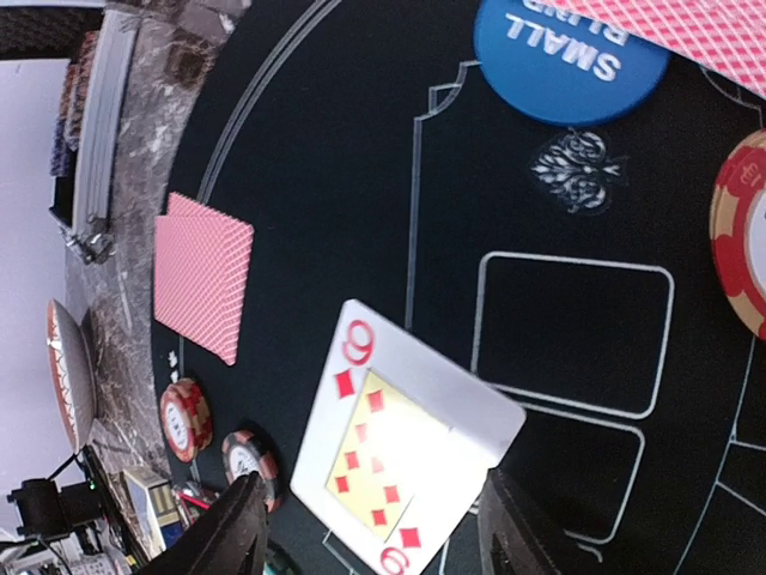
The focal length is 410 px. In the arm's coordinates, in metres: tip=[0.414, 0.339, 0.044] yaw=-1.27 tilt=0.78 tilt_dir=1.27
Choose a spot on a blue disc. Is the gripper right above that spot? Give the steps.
Blue disc: at (567, 68)
Where the gripper would land: (423, 464)
Gap right in the image ≈ 0.044 m
Gap up in the image ≈ 0.101 m
Image right, in the arm's axes = (cos(yaw), sin(yaw)) = (cos(-1.27), sin(-1.27)) = (0.296, -0.955)
Image up, in the arm's axes = (-sin(yaw), cos(yaw)) = (0.955, 0.296)
Move = gap right × image right + gap up × image up = 0.044 × (0.296, -0.955) + 0.101 × (0.955, 0.296) = (0.109, -0.012) m
Goal = tip + move = (0.414, 0.339) + (0.109, -0.012) = (0.523, 0.327) m
Distance to move = √(0.109² + (-0.012)²) = 0.110 m
Lined up (within 0.02 m)? 0.110 ≥ 0.02, so no
